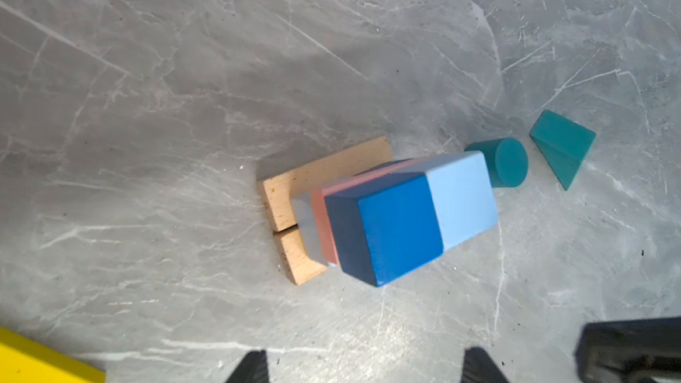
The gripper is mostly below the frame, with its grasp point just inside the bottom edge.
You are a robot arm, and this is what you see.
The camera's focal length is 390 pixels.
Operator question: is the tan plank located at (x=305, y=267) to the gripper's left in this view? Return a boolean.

True

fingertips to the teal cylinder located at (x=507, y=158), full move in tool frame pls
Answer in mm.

Move 91 mm to the right, 29 mm down and 157 mm forward.

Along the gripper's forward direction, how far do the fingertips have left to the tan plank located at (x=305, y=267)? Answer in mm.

I'd say 90 mm.

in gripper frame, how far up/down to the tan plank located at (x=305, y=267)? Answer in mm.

For the arm to point straight at the tan plank located at (x=305, y=267), its up/down shift in the gripper's own frame is 51 mm down.

